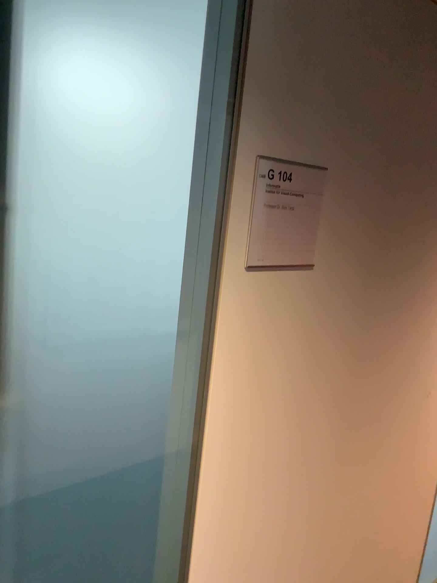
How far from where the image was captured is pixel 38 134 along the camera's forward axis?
2.46 feet

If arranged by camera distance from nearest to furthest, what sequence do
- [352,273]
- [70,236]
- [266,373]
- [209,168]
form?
[70,236], [209,168], [266,373], [352,273]

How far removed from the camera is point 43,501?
2.87 feet

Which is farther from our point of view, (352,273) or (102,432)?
(352,273)

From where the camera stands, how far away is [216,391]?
972 mm

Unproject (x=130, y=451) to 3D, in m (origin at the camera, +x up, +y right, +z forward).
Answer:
(-0.34, -0.18, 0.99)

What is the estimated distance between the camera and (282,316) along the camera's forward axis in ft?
3.48

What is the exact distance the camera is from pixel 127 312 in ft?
3.02

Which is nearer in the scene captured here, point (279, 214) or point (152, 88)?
point (152, 88)

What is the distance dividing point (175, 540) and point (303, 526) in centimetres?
43

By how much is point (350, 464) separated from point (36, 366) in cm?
98

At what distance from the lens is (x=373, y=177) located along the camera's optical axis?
1.19m

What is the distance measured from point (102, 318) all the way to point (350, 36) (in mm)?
781

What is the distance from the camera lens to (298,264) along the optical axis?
3.45 feet

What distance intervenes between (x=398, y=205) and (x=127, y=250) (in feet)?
2.54

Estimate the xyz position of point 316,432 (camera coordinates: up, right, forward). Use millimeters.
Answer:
(-380, 254, 1246)

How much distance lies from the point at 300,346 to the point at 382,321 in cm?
36

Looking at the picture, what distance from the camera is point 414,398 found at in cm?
159

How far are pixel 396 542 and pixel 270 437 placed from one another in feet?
3.15

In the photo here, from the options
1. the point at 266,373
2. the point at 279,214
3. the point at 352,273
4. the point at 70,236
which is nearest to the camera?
the point at 70,236

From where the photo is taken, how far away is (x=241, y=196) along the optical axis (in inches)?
35.8

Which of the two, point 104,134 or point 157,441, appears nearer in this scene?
point 104,134

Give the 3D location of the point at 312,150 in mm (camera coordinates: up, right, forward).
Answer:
(283, 197, 1015)
